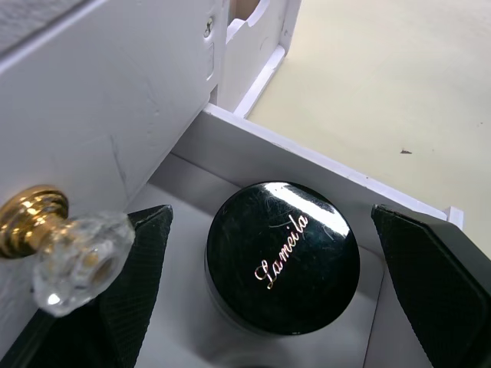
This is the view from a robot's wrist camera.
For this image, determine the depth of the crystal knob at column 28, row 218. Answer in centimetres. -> 5.2 cm.
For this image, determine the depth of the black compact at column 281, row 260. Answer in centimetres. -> 8.8 cm.
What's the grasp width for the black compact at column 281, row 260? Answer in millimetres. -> 46 mm.
